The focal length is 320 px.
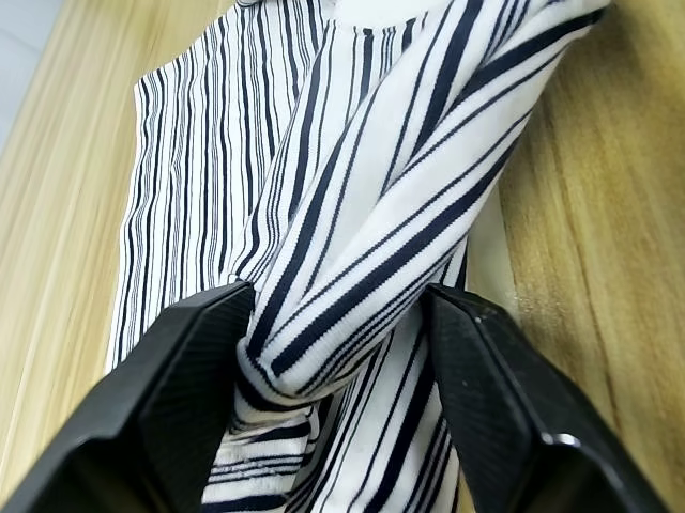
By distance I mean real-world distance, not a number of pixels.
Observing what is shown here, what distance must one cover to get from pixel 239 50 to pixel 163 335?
8.98 inches

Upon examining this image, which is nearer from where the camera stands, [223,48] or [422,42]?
[422,42]

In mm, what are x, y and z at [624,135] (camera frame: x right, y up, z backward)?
(79, 40, -91)

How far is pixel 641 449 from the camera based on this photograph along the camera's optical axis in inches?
2.91

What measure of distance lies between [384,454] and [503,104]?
0.329ft

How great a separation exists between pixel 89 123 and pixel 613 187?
0.49 m

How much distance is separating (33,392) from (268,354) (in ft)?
1.01

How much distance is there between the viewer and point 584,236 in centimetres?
9.1

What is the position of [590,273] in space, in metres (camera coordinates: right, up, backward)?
(0.067, 0.000, -0.089)

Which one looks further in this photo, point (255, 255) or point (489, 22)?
point (255, 255)

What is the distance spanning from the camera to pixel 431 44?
9.0 centimetres

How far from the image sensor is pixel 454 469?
8.5 centimetres

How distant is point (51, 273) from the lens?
0.31m

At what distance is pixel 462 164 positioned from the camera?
0.08 meters

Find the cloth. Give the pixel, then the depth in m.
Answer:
(352, 267), 0.076 m

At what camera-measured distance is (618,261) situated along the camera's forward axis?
0.09m

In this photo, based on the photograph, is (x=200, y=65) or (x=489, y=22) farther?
(x=200, y=65)

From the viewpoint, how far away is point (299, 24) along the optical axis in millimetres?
190
